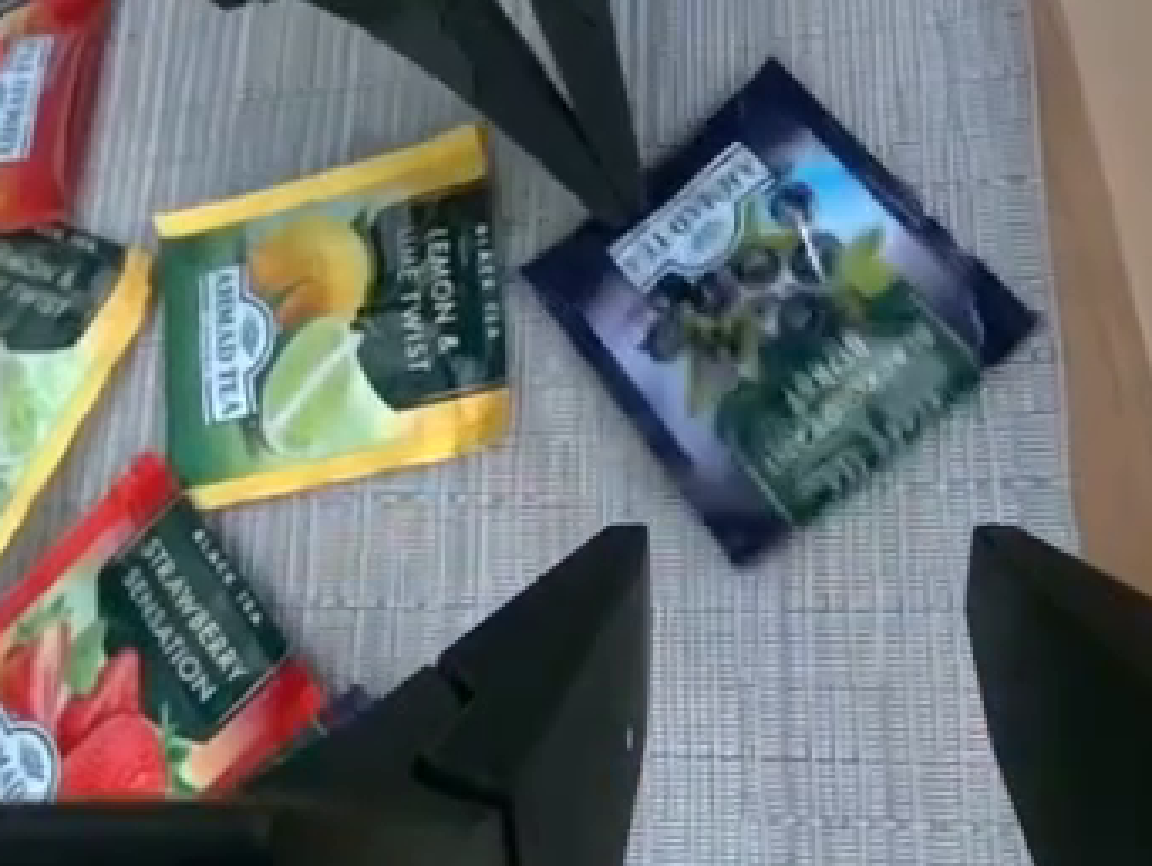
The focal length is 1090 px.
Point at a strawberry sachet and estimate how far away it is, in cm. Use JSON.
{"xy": [122, 692], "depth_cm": 20.8}
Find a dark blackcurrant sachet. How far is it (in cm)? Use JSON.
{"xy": [789, 321], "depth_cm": 19.9}
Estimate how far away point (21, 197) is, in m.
0.24
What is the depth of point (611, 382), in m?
0.20
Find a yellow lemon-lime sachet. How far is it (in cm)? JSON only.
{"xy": [325, 274], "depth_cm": 22.2}
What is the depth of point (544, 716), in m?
0.07
